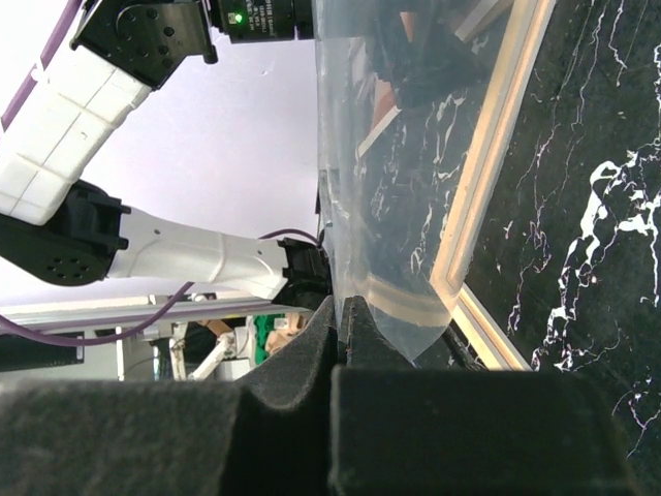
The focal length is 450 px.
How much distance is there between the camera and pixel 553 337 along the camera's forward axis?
310 mm

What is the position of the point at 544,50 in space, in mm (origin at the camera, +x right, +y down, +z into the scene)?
(154, -142, 308)

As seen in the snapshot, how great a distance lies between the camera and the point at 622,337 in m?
0.254

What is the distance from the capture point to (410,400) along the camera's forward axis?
0.032 meters

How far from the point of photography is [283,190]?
88.1cm

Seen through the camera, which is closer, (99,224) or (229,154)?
(99,224)

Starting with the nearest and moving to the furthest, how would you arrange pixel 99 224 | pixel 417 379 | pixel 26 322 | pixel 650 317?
1. pixel 417 379
2. pixel 650 317
3. pixel 99 224
4. pixel 26 322

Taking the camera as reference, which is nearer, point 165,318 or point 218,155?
point 218,155

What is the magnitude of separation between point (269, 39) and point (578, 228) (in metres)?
0.253

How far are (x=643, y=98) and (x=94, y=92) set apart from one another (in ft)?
1.179

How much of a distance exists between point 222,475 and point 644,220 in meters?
0.280

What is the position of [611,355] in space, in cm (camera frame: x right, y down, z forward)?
(17.5, 6.7, 26.2)

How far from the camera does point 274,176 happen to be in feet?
2.825

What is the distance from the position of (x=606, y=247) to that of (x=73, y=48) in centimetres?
37.0

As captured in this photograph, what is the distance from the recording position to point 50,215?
408 mm

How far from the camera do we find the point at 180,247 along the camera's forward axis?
0.501 metres

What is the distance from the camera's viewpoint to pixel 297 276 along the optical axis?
22.24 inches

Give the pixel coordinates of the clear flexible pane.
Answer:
(383, 186)
